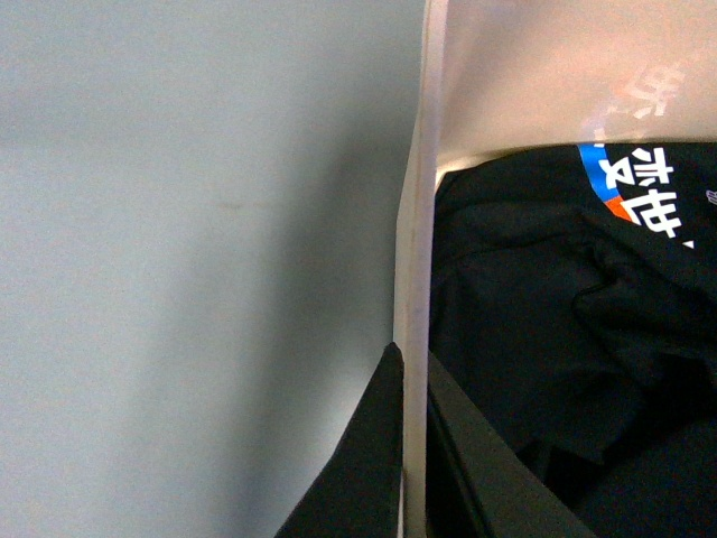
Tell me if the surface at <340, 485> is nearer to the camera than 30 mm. No.
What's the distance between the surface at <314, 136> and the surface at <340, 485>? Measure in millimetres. 273
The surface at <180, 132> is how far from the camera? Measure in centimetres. 30.6
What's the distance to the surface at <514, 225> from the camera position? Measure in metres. 0.247
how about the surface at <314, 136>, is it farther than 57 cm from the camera No.
